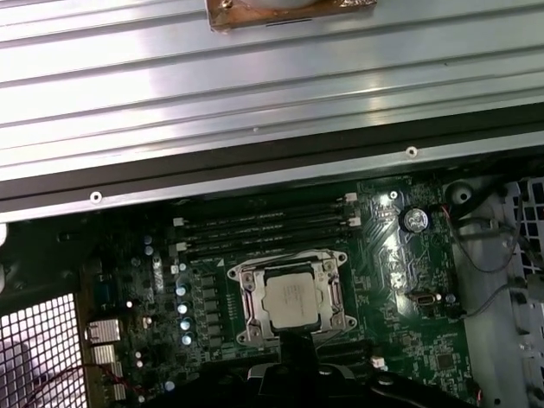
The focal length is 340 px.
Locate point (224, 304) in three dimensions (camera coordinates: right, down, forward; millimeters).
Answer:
(-40, 86, 290)

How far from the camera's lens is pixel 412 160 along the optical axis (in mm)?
148

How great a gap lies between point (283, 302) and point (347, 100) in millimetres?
195

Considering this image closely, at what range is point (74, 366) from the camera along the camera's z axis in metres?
0.244

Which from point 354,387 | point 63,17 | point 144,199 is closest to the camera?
point 354,387

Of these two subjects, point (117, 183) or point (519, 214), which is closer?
point (117, 183)

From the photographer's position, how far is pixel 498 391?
11.72 inches

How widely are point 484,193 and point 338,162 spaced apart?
231mm

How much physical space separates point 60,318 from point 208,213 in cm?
13.2

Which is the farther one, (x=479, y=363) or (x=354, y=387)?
(x=479, y=363)

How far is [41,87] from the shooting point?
1.086 feet

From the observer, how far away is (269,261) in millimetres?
290

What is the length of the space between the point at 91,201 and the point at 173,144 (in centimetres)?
18.8

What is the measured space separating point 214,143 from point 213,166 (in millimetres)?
185

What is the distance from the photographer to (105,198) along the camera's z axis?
14.7 cm

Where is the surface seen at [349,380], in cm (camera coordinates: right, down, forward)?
(2.3, 5.3, 10.2)

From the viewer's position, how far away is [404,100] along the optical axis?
32.5cm

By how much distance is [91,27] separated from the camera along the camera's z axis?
332mm

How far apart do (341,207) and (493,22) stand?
0.237 metres

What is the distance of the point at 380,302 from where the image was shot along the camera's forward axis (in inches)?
11.44

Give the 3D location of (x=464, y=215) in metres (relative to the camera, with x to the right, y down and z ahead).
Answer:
(0.174, 0.011, 0.308)

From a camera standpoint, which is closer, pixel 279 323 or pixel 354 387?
pixel 354 387

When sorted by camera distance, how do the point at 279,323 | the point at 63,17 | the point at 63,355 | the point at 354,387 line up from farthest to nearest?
the point at 63,17 → the point at 279,323 → the point at 63,355 → the point at 354,387
